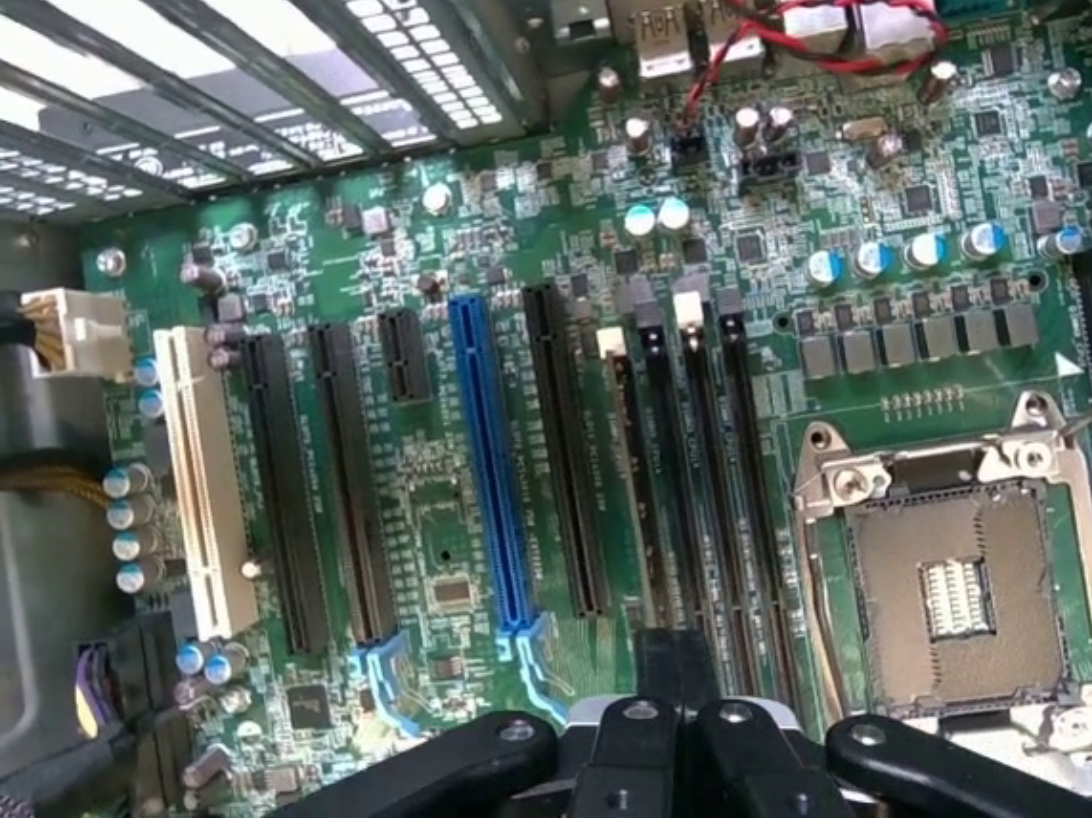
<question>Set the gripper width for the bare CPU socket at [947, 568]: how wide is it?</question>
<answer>about 1.9 inches</answer>
